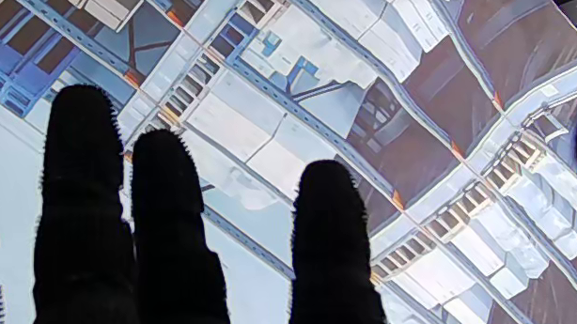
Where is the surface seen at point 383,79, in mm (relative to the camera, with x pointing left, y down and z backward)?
(-123, -113, -732)

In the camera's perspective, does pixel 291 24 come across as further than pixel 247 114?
Yes

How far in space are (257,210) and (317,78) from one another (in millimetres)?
199

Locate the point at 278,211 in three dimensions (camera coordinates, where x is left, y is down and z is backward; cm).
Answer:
(1.4, 5.3, -57.3)

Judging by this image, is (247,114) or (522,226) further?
(522,226)

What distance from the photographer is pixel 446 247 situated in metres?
0.723

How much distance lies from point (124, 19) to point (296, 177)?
259 mm

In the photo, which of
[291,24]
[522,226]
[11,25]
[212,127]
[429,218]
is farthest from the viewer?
[522,226]

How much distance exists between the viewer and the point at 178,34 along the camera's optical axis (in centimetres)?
55.3

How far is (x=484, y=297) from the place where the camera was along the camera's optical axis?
2.447 ft

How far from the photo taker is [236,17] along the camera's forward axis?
0.609m

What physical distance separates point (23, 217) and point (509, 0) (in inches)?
35.34

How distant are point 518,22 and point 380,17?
0.338 m

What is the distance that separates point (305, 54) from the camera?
0.659 m

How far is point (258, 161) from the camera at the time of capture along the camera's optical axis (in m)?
0.574

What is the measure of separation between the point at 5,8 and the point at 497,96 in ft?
2.406

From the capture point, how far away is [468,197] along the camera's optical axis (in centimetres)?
77.2

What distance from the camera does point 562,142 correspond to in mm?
953

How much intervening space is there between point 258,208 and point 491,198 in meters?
0.392

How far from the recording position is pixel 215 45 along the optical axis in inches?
22.80

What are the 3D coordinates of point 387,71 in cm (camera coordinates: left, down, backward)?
(-13.0, -12.5, -74.2)

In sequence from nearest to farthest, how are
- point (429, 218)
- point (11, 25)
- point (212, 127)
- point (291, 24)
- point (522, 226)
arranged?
point (11, 25) → point (212, 127) → point (291, 24) → point (429, 218) → point (522, 226)
